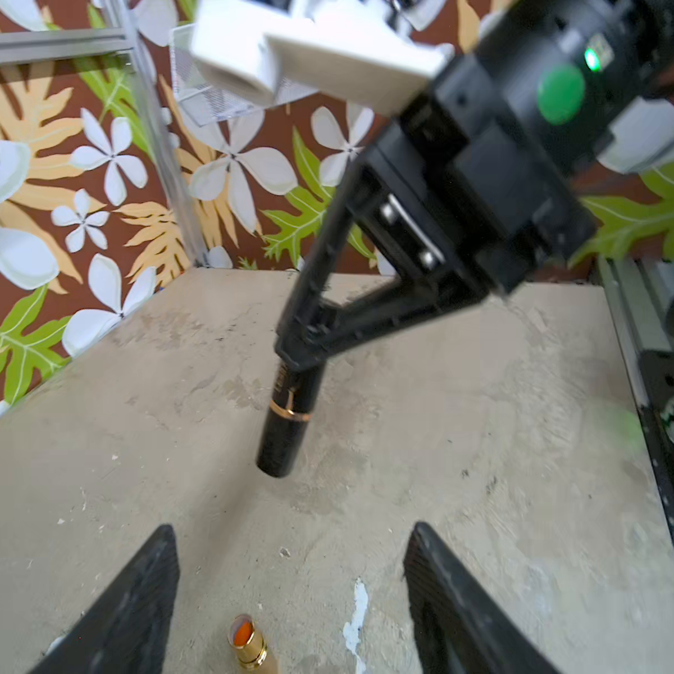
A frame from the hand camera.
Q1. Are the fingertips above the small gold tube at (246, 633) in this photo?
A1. yes

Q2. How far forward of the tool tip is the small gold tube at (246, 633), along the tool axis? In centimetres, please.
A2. 5.6 cm

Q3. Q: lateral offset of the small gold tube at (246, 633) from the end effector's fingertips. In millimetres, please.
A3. left 29 mm

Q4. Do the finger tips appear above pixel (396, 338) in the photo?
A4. no

